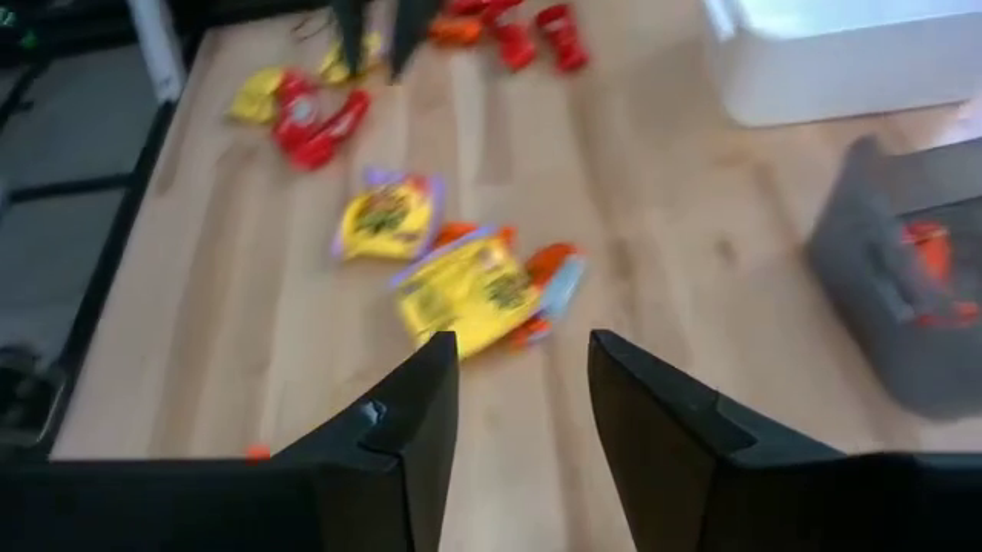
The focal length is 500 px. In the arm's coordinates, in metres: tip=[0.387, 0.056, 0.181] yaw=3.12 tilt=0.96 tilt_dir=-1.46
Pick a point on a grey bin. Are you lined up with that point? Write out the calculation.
Grey bin: pixel (936, 384)
Going straight down, the gripper lands at: (571, 499)
Error right in the picture ~ 0.173 m
Error up in the picture ~ 0.041 m
Picture right, in the arm's axes = (cos(yaw), sin(yaw)) = (cos(3.12), sin(3.12)) = (-1.000, 0.022)
Picture up, in the arm's axes = (-sin(yaw), cos(yaw)) = (-0.022, -1.000)
Move = error right * picture right + error up * picture up = 0.173 * (-1.000, 0.022) + 0.041 * (-0.022, -1.000) = (-0.174, -0.037) m
Goal = tip + move = (0.387, 0.056) + (-0.174, -0.037) = (0.213, 0.019) m
Length of the move = sqrt((-0.174)**2 + (-0.037)**2) = 0.178 m
Lined up (within 0.02 m)? 0.178 >= 0.02, so no
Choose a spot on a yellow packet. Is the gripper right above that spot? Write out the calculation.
Yellow packet: pixel (468, 293)
Going straight down, the gripper lands at: (571, 499)
Error right in the picture ~ -0.050 m
Error up in the picture ~ 0.112 m
Picture right, in the arm's axes = (cos(yaw), sin(yaw)) = (cos(3.12), sin(3.12)) = (-1.000, 0.022)
Picture up, in the arm's axes = (-sin(yaw), cos(yaw)) = (-0.022, -1.000)
Move = error right * picture right + error up * picture up = -0.050 * (-1.000, 0.022) + 0.112 * (-0.022, -1.000) = (0.048, -0.113) m
Goal = tip + move = (0.387, 0.056) + (0.048, -0.113) = (0.435, -0.057) m
Length of the move = sqrt(0.048**2 + (-0.113)**2) = 0.123 m
Lined up (within 0.02 m)? 0.123 >= 0.02, so no
